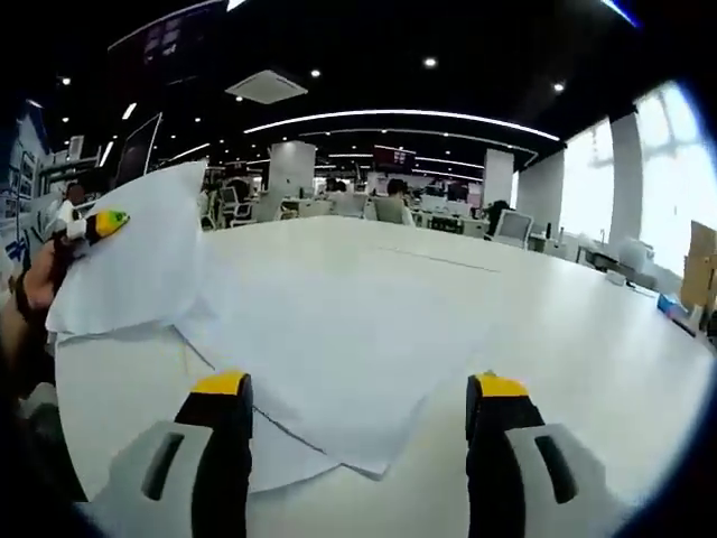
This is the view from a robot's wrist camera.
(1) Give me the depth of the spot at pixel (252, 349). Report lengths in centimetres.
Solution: 15.7
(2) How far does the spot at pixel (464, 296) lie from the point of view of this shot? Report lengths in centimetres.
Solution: 29.5
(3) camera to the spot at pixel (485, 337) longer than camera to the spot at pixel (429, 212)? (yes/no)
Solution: No
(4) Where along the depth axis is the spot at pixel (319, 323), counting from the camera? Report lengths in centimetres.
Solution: 20.5
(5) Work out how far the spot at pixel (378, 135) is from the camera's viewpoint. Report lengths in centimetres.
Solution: 497.7
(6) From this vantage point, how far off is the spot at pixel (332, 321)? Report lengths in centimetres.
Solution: 21.2
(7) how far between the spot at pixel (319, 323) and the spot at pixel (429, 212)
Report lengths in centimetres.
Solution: 325.9
